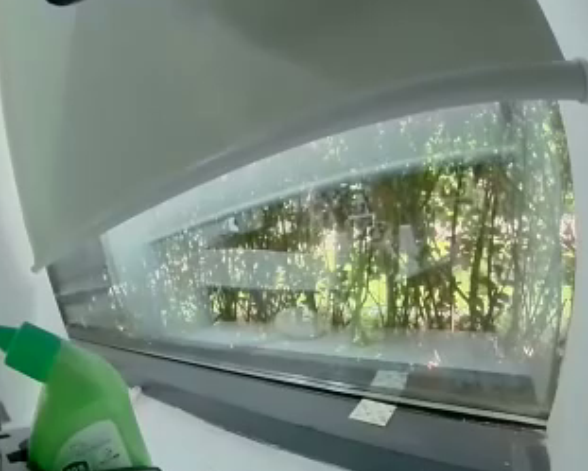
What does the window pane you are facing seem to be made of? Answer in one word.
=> Glass
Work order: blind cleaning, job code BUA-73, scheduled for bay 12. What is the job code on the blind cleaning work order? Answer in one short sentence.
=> The job code is BUA-73.
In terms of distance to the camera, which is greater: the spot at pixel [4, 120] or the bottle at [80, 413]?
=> the spot at pixel [4, 120]
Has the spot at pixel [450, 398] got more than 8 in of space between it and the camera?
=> yes
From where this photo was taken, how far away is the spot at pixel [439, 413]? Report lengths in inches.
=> approximately 10.4 in
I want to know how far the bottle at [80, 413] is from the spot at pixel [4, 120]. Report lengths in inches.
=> approximately 29.2 in
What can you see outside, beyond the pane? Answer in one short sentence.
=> There are leafy green plants with thin stems outside.
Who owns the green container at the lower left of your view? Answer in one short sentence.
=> I can't tell who owns it from this photo.
